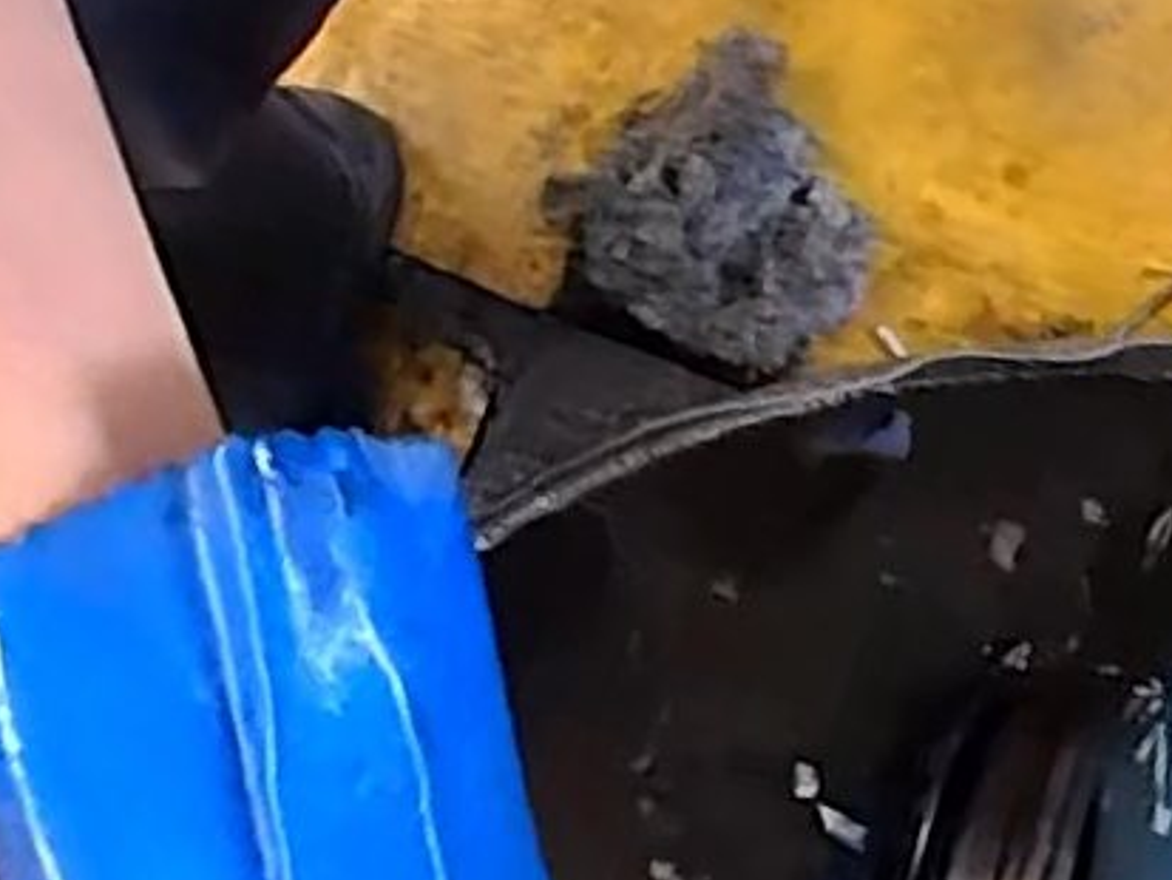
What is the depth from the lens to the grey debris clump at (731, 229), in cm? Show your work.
Edge pixels: (559, 307), (801, 117)
True size across the view ≈ 15.1 cm
Apparent size = √((801 − 559)² + (307 − 117)²) = 308 px
Focal length ≈ 1630 px
Depth = focal length × true size ÷ apparent size = 1630 × 15.1 ÷ 308 = 79.9 cm
